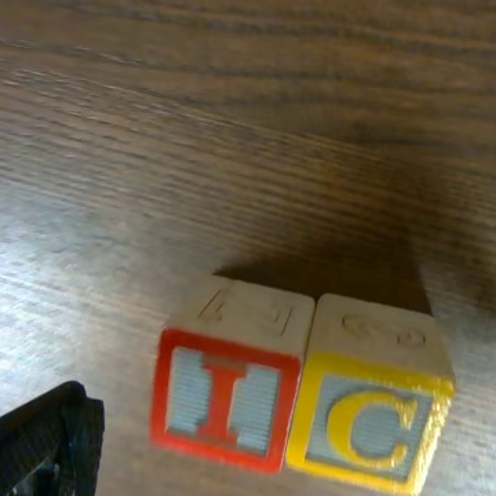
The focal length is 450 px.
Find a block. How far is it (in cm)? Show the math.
Pixel: (376, 391)
Endpoints: (302, 380), (447, 412)
Size in pixels = √((447 − 302)² + (412 − 380)²) = 148 px
True size ≈ 2.9 cm
Distance = focal length × true size ÷ size in pixels = 450 × 2.9 ÷ 148 = 8.8 cm
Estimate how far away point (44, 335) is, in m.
0.13
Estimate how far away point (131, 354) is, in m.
0.13
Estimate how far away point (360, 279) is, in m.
0.11
